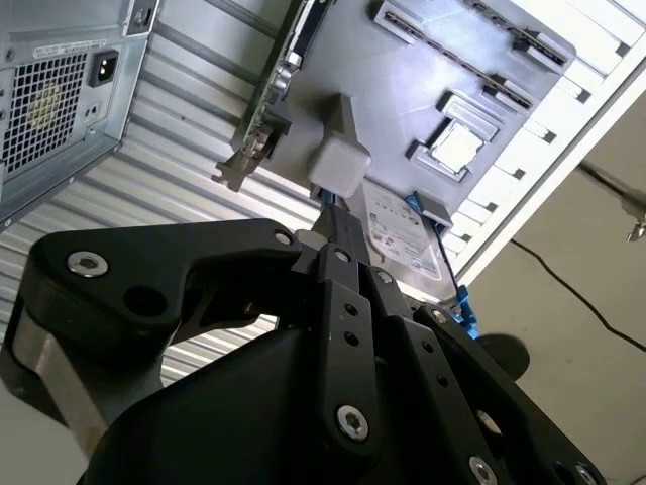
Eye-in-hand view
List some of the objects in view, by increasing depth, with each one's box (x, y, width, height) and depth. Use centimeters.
- white plastic block: [309, 132, 62, 67], 21.8 cm
- gray metal power supply: [0, 0, 157, 225], 24.9 cm
- blue cable: [405, 195, 74, 143], 26.3 cm

